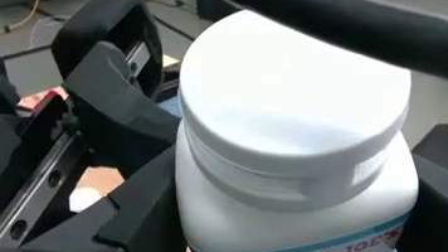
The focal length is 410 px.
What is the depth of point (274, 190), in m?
0.072
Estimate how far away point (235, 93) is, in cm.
7.3
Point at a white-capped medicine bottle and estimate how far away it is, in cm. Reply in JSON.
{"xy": [293, 112], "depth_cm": 7.0}
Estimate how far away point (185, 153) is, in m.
0.086
